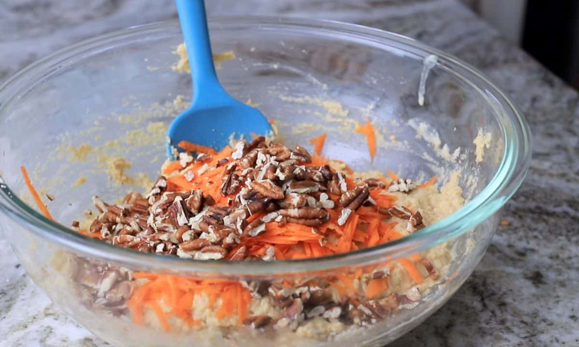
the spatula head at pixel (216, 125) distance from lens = 0.554 meters.
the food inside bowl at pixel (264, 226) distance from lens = 0.437 meters.
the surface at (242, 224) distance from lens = 0.435 meters.
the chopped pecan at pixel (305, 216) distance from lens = 0.440 meters.
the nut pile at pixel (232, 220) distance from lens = 0.442 meters.
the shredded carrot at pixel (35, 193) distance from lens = 0.485 meters.
